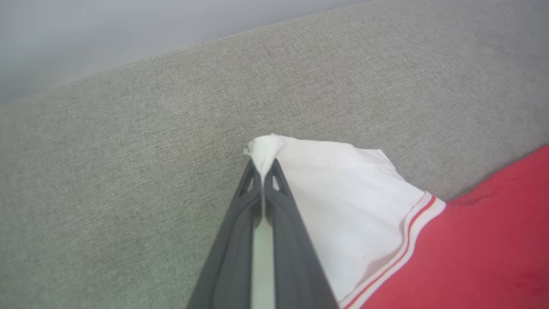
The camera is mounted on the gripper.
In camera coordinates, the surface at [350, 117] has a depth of 7.6 inches.
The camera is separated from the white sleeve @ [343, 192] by 6.3 inches.
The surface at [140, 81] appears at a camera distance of 7.2 inches.
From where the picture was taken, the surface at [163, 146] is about 6.5 inches away.
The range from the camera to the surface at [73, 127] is 6.4 inches.
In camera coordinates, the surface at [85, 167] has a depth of 6.1 inches.
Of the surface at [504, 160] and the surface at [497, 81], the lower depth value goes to the surface at [504, 160].
